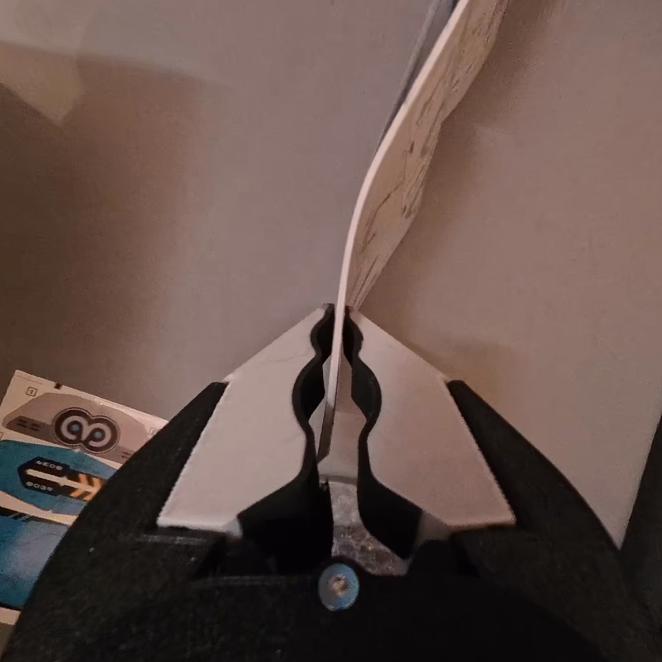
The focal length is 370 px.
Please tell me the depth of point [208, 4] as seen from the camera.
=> roughly 22 cm
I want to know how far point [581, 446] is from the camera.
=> roughly 25 cm
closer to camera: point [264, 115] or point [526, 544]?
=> point [526, 544]
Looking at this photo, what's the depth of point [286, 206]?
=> roughly 23 cm
